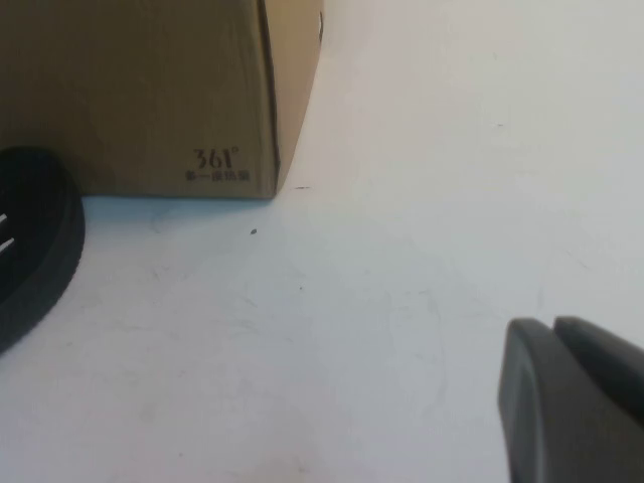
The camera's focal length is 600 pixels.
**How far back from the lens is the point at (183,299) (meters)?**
0.322 meters.

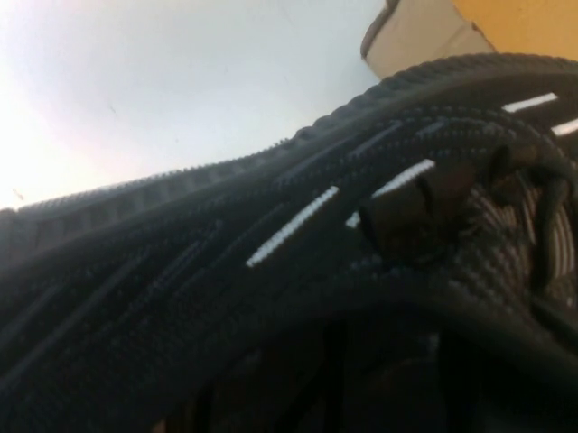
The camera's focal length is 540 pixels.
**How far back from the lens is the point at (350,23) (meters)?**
0.365 meters.

